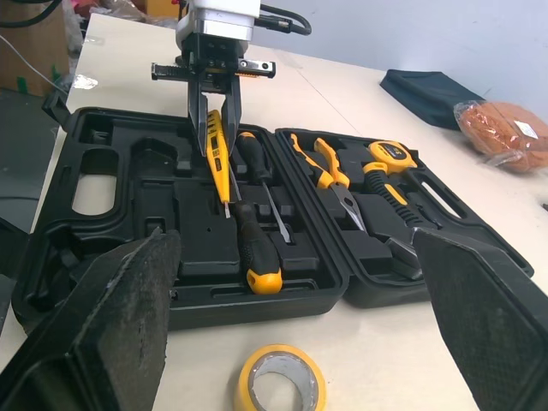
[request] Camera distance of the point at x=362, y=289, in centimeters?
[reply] 24.2 cm
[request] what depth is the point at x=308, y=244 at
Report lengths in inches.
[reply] 10.3 in
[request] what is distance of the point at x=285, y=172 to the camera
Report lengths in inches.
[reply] 12.7 in
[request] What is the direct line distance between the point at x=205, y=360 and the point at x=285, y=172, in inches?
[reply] 7.3 in
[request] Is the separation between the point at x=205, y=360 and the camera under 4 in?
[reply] no
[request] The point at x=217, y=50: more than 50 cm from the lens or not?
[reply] no
